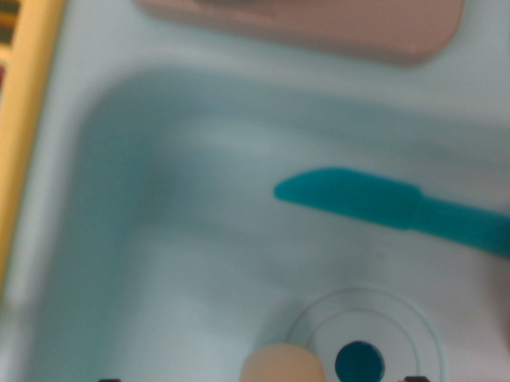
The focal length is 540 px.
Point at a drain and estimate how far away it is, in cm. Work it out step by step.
Pixel: (359, 363)
Endpoints: (337, 376), (380, 355)
Apparent size = sqrt((380 - 337)^2 + (376 - 355)^2) = 48 px
True size ≈ 1.8 cm
Depth = focal length * true size / apparent size = 540 * 1.8 / 48 = 20.2 cm
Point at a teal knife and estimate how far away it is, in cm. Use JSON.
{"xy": [358, 200], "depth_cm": 20.3}
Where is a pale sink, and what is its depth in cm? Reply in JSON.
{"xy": [155, 280], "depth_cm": 20.6}
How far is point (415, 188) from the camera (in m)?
0.202
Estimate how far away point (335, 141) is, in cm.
19.3
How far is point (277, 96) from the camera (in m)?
0.156
